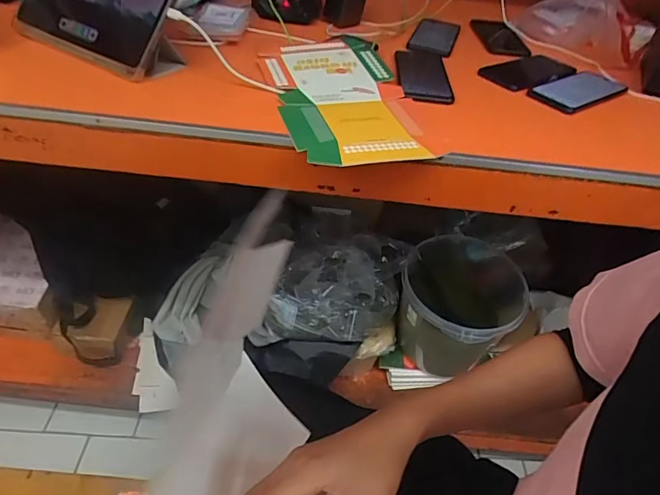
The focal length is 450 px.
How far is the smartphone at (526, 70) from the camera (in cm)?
71.0
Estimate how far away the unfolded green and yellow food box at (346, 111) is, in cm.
59.2
